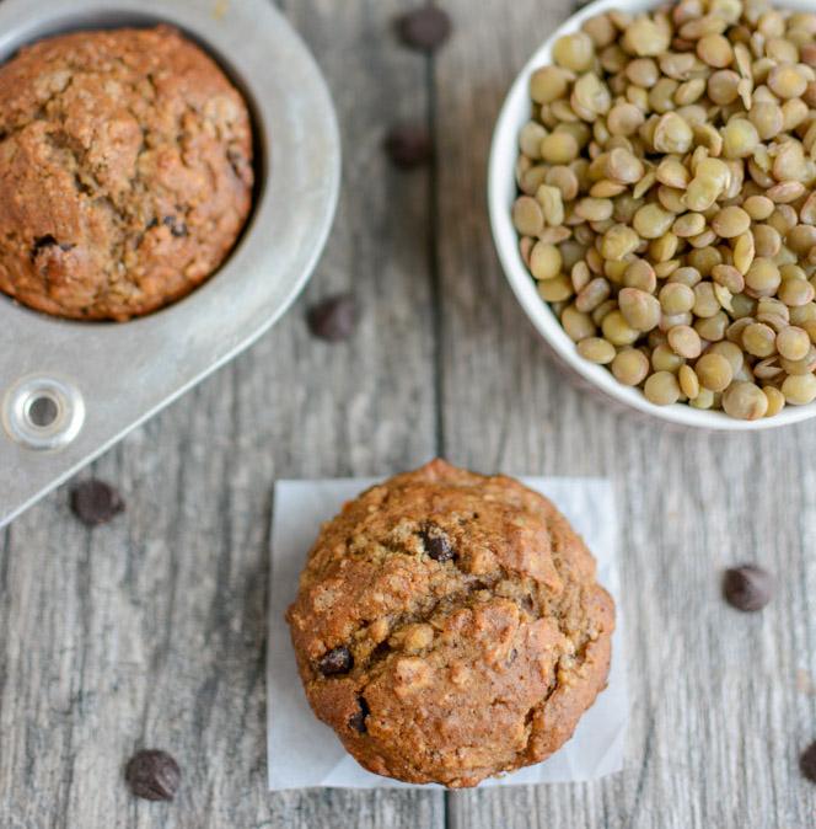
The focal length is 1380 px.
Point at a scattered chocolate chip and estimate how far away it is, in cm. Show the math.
Pixel: (424, 28)
Opposite edges: (397, 30), (451, 25)
Size in pixels = √((451 - 397)² + (30 - 25)²) = 54 px
Actual size ≈ 1.3 cm
Distance from the camera = focal length · actual size / size in pixels = 1380 · 1.3 / 54 = 33.2 cm
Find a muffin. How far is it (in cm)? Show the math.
Pixel: (450, 627)
Opposite edges: (325, 527), (575, 723)
Size in pixels = √((575 - 325)² + (723 - 527)²) = 318 px
Actual size ≈ 6.3 cm
Distance from the camera = focal length · actual size / size in pixels = 1380 · 6.3 / 318 = 27.3 cm
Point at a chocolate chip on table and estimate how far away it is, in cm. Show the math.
Pixel: (153, 775)
Opposite edges: (128, 761), (177, 787)
Size in pixels = √((177 - 128)² + (787 - 761)²) = 55 px
Actual size ≈ 1.2 cm
Distance from the camera = focal length · actual size / size in pixels = 1380 · 1.2 / 55 = 30.1 cm
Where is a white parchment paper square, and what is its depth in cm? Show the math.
Pixel: (318, 741)
Opposite edges: (269, 652), (621, 642)
Size in pixels = √((621 - 269)² + (652 - 642)²) = 352 px
Actual size ≈ 7.7 cm
Distance from the camera = focal length · actual size / size in pixels = 1380 · 7.7 / 352 = 30.2 cm
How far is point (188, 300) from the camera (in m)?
0.29
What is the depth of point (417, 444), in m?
0.32
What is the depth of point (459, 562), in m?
0.28
